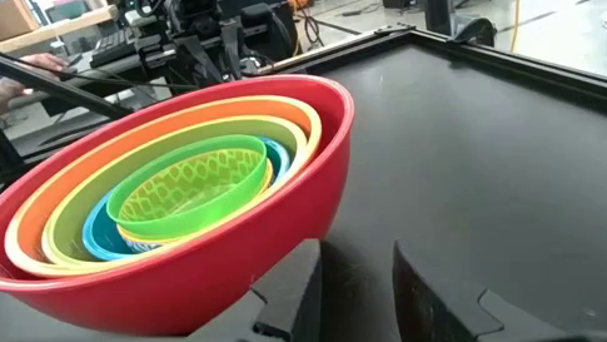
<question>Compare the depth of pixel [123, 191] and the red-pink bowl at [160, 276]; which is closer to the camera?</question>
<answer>The red-pink bowl at [160, 276], I think.</answer>
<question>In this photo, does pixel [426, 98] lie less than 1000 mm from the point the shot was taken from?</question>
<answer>Yes</answer>
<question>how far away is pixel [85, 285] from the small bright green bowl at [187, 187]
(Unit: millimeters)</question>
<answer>About 181 mm, straight-line.</answer>
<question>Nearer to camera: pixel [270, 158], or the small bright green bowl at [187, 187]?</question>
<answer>Closer: pixel [270, 158]</answer>
